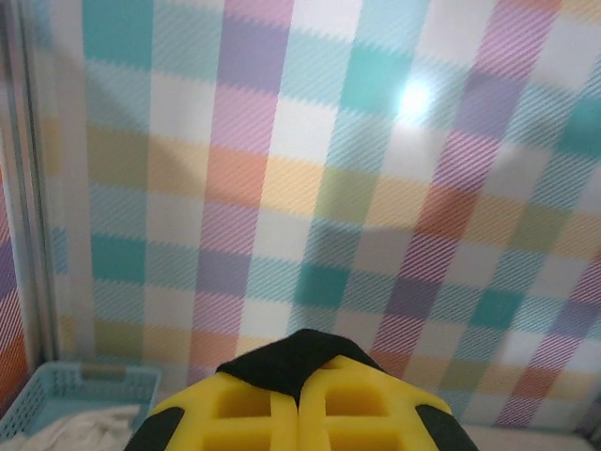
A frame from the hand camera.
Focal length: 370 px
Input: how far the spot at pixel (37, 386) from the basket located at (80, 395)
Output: 7.7 centimeters
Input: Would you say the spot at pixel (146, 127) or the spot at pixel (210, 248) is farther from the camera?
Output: The spot at pixel (210, 248) is further away.
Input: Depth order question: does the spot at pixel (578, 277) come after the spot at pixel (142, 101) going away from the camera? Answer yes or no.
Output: yes
